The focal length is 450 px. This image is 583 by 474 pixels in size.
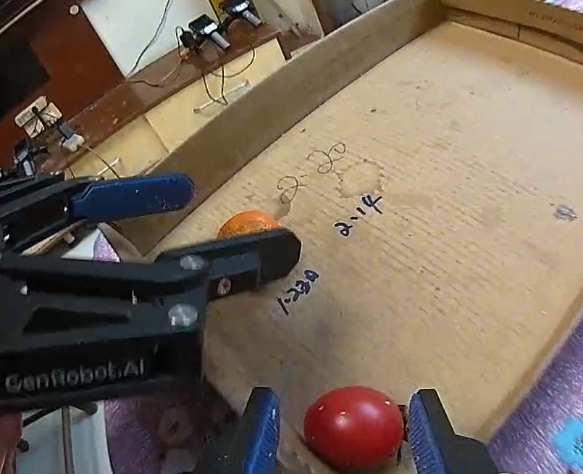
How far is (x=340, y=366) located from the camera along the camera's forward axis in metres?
0.172

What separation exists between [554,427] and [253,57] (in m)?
1.683

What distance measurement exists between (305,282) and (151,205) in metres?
0.081

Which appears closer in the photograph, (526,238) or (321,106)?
(526,238)

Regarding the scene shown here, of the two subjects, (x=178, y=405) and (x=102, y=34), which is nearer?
(x=178, y=405)

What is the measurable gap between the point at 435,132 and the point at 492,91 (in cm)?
5.4

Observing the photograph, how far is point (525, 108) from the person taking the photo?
23.0cm

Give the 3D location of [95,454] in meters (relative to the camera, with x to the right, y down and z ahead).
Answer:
(-0.568, 0.588, 1.060)

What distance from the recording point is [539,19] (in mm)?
250

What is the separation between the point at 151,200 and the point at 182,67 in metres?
1.679

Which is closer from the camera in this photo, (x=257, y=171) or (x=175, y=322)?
(x=175, y=322)

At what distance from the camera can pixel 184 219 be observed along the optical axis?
0.849 ft

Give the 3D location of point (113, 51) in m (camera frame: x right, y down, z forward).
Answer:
(-0.823, -0.858, 1.802)

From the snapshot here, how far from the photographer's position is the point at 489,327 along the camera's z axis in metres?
0.162

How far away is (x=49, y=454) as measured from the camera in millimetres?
1061

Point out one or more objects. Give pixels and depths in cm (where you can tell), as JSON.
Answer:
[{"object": "red tomato", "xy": [353, 425], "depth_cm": 13.0}, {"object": "orange", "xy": [248, 223]}]

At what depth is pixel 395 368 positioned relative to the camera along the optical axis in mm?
164

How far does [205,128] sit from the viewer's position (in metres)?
0.247
